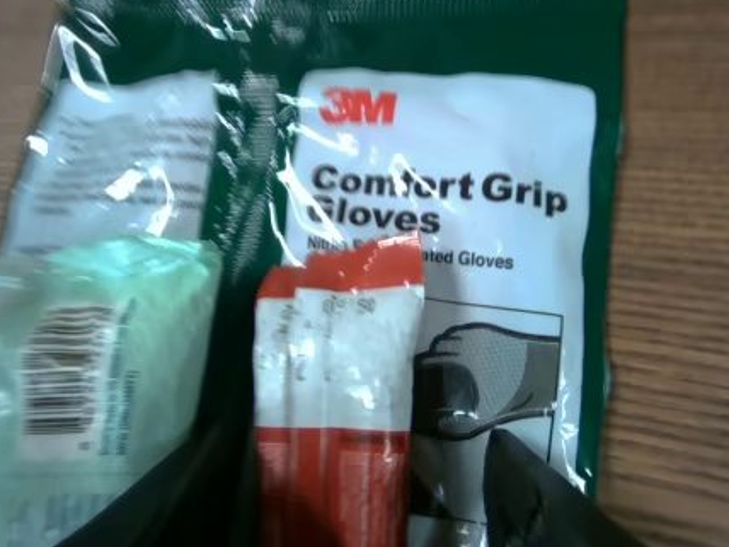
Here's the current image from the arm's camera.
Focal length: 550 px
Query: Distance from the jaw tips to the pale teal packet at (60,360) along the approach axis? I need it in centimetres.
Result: 0.7 cm
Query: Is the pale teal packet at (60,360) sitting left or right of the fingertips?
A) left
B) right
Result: A
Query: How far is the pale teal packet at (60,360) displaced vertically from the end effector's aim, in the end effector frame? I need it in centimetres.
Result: 1.4 cm up
